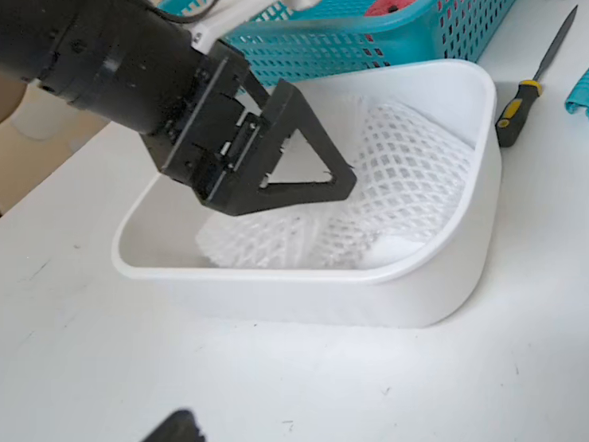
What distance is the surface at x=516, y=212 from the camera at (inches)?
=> Its depth is about 12.2 in.
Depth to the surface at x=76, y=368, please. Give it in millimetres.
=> Its depth is about 432 mm.
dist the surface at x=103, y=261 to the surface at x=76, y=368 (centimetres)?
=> Somewhere around 10.0 cm.
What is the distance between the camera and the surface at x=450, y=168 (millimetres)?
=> 317 mm, roughly.
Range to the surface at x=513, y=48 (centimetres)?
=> I'd say 41.5 cm.
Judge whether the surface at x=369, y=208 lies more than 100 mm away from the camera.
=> yes
